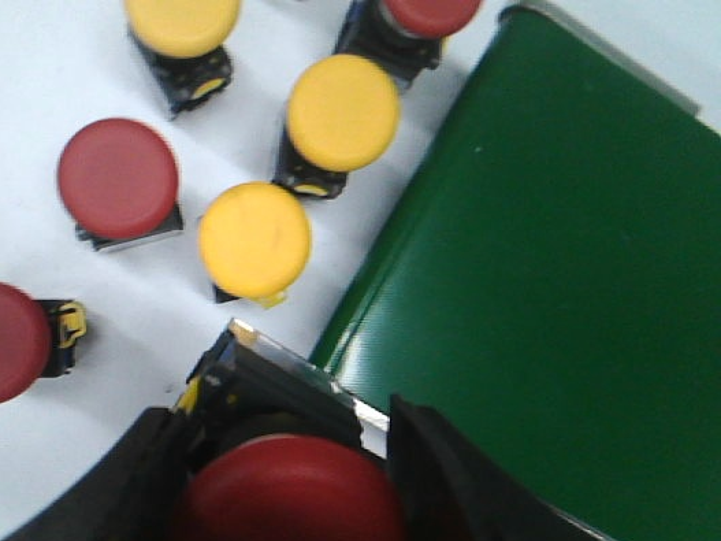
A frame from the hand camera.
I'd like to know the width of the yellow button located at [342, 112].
about 39 mm

